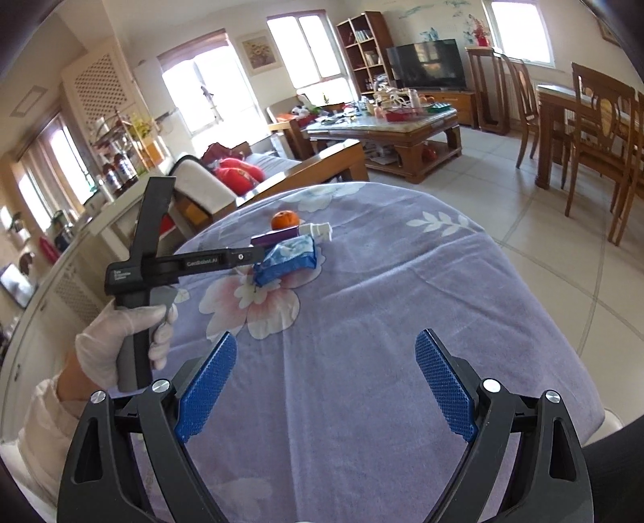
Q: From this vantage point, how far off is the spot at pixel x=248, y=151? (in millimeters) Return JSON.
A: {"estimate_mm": 2682}
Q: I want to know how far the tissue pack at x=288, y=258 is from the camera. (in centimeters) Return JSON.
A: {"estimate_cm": 27.1}
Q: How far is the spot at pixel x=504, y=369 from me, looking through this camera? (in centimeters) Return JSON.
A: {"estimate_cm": 13.2}
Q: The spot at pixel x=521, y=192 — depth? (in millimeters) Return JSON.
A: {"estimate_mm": 1308}
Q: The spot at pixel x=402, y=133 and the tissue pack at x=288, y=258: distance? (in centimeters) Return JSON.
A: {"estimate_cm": 167.2}
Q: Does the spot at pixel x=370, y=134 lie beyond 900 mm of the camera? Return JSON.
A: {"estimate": true}
